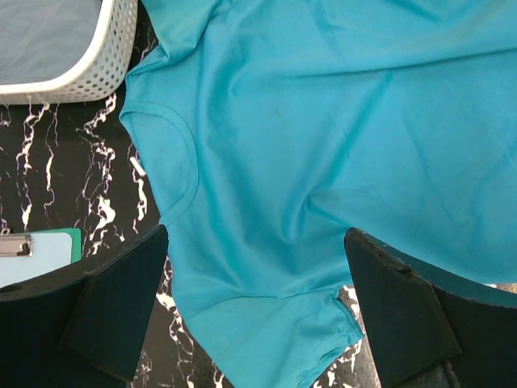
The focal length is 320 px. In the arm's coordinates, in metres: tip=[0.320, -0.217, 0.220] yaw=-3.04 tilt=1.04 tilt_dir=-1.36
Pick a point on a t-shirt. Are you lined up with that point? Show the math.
T-shirt: pixel (289, 123)
Spot straight below the gripper: (292, 245)
Gap right in the picture ≈ -0.002 m
Gap up in the picture ≈ 0.141 m
Picture right, in the arm's axes = (cos(yaw), sin(yaw)) = (cos(-3.04), sin(-3.04)) = (-0.995, -0.101)
Picture up, in the arm's axes = (-sin(yaw), cos(yaw)) = (0.101, -0.995)
Move = gap right × picture right + gap up × picture up = -0.002 × (-0.995, -0.101) + 0.141 × (0.101, -0.995) = (0.016, -0.140) m
Target = tip + move = (0.320, -0.217) + (0.016, -0.140) = (0.336, -0.357) m
Length of the move = √(0.016² + (-0.140)²) = 0.141 m
Lined up (within 0.02 m)? 0.141 ≥ 0.02, so no
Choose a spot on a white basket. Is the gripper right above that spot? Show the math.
White basket: pixel (98, 74)
Spot straight below the gripper: (292, 245)
Gap right in the picture ≈ -0.224 m
Gap up in the picture ≈ 0.197 m
Picture right, in the arm's axes = (cos(yaw), sin(yaw)) = (cos(-3.04), sin(-3.04)) = (-0.995, -0.101)
Picture up, in the arm's axes = (-sin(yaw), cos(yaw)) = (0.101, -0.995)
Move = gap right × picture right + gap up × picture up = -0.224 × (-0.995, -0.101) + 0.197 × (0.101, -0.995) = (0.243, -0.173) m
Target = tip + move = (0.320, -0.217) + (0.243, -0.173) = (0.563, -0.390) m
Length of the move = √(0.243² + (-0.173)²) = 0.298 m
Lined up (within 0.02 m)? 0.298 ≥ 0.02, so no
